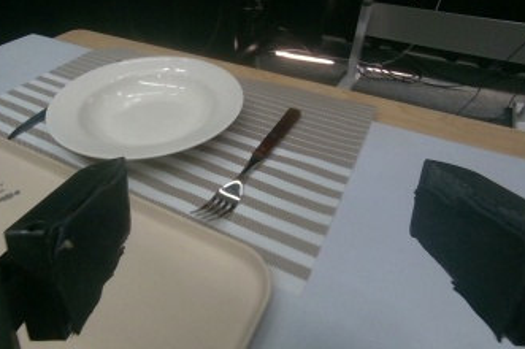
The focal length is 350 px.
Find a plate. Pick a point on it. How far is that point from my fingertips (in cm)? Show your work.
Where the fingertips would meet: pixel (263, 178), depth ≈ 11.2 cm
Plate: pixel (146, 107), depth ≈ 42.3 cm
Ahead = object depth - fingertip depth = 42.3 - 11.2 = 31.1 cm
Right of the fingertips ≈ -11.8 cm
Down from the fingertips ≈ -6.9 cm
Distance = √(ahead² + right² + down²) = √(31.1² + (-11.8)² + (-6.9)²) = 34.0 cm
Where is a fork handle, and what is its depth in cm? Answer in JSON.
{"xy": [276, 134], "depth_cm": 37.9}
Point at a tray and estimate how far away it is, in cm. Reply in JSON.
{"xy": [187, 289], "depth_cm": 24.7}
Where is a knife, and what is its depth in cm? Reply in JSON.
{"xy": [34, 121], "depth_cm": 40.8}
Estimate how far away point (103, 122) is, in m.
0.394
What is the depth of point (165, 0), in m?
1.491
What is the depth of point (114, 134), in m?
0.380
